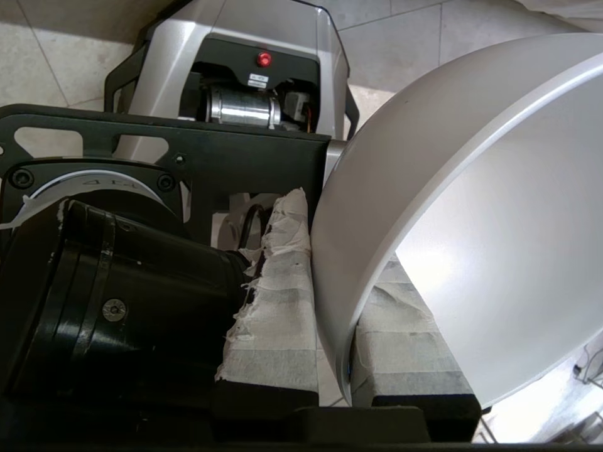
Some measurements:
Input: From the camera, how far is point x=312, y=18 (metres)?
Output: The depth is 0.861 m.
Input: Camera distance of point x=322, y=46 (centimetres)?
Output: The camera is 87.8 cm from point x=322, y=46.
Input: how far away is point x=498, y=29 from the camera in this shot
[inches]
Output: Looks like 53.6 in.
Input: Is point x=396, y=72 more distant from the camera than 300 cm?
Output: no
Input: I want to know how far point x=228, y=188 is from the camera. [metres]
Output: Looks like 0.295 m.
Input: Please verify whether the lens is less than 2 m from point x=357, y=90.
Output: yes
